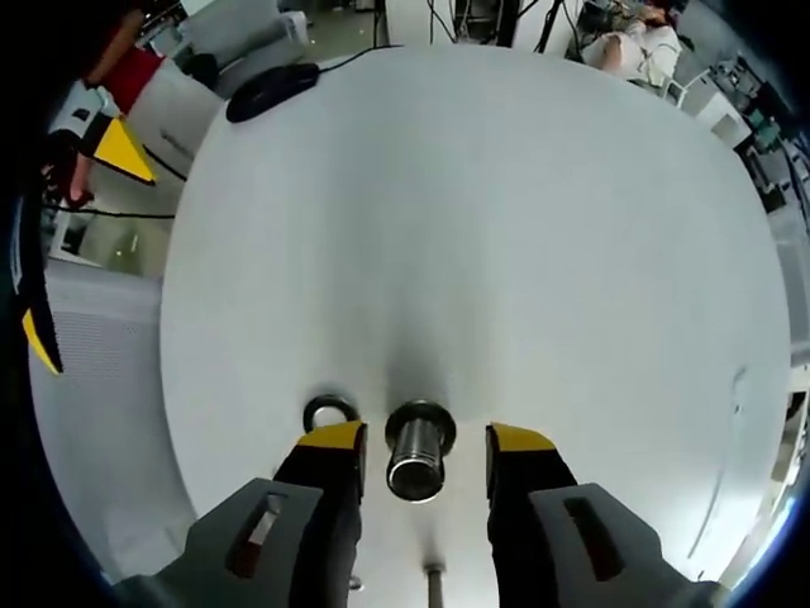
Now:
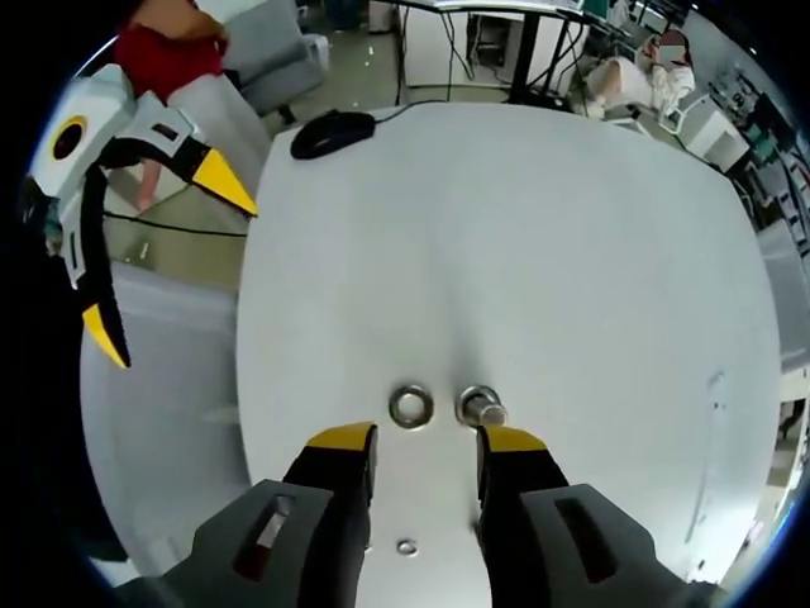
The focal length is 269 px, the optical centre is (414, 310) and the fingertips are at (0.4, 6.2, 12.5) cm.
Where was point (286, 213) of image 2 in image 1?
[215, 186]
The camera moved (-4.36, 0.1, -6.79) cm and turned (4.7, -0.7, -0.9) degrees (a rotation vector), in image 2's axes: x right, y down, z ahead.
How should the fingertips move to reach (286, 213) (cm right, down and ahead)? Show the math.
Same point in image 1: (215, 186)
Lens distortion: too large to triangulate
Estimated depth ≈ 25.9 cm
Right of the camera ≈ -14.0 cm
Down from the camera ≈ -10.7 cm
Offset = (right, down, depth) − fingertips = (-14.0, -10.7, 25.9) − (0.4, 6.2, 12.5) = (-14.4, -16.9, 13.4) cm
Would closing now pinch that exact spot? no
